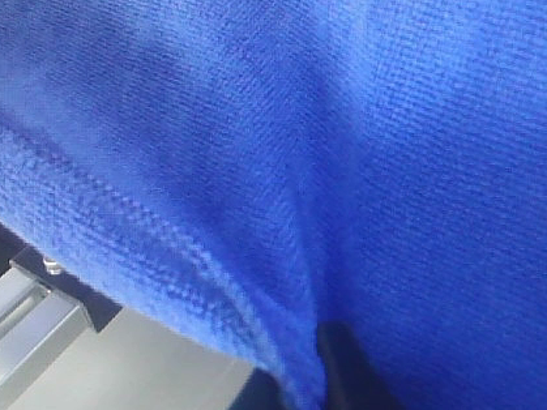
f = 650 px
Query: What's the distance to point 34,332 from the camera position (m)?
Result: 0.261
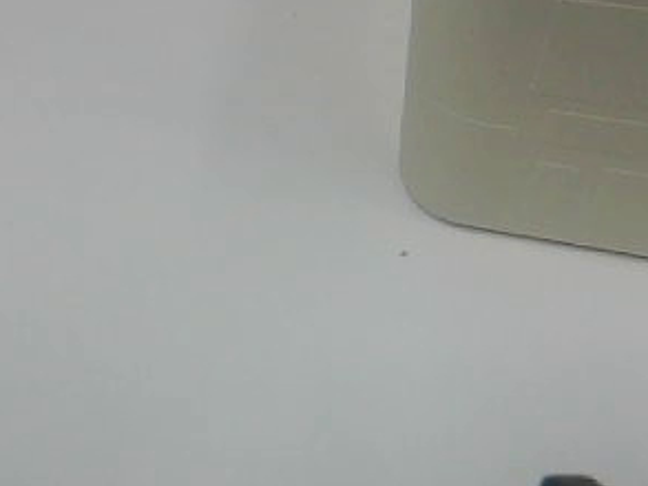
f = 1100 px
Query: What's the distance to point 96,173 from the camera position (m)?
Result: 0.479
